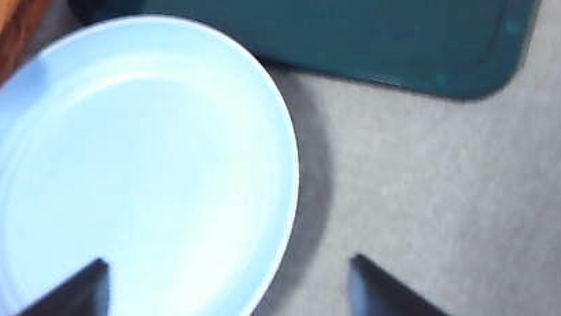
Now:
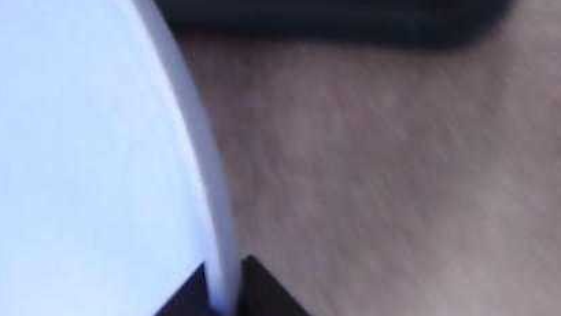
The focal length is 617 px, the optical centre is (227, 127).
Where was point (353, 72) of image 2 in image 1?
[392, 107]
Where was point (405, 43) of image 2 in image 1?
[434, 90]
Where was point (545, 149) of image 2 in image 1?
[527, 175]
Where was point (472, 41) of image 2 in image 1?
[483, 96]
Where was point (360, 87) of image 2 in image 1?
[396, 118]
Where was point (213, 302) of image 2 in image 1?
on the gripper
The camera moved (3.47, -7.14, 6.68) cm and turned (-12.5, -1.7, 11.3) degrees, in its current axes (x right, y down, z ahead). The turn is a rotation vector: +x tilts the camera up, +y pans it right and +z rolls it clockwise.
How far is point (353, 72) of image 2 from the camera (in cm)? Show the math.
In image 1: (392, 107)
Lens distortion: small
Corrected for the turn = (392, 107) rotated by (12.5, 1.7, -11.3) degrees = (397, -67)
Disparity in y = -67 − 72 = -139 px
Pixels from centre = -67 − 127 = -194 px
Depth = (focal length × move down − pixels from centre × move ahead) / disparity = (617 × (-7.14) − (-194) × 6.68) / (-139) = (-4405.38 − (-1295.92)) / (-139) = -3109.46 / (-139) = 22.4 cm
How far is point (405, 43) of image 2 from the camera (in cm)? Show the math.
In image 1: (434, 90)
Lens distortion: small
Corrected for the turn = (434, 90) rotated by (12.5, 1.7, -11.3) degrees = (439, -94)
Disparity in y = -94 − 43 = -137 px
Pixels from centre = -94 − 127 = -221 px
Depth = (focal length × move down − pixels from centre × move ahead) / disparity = (617 × (-7.14) − (-221) × 6.68) / (-137) = (-4405.38 − (-1476.28)) / (-137) = -2929.1 / (-137) = 21.4 cm
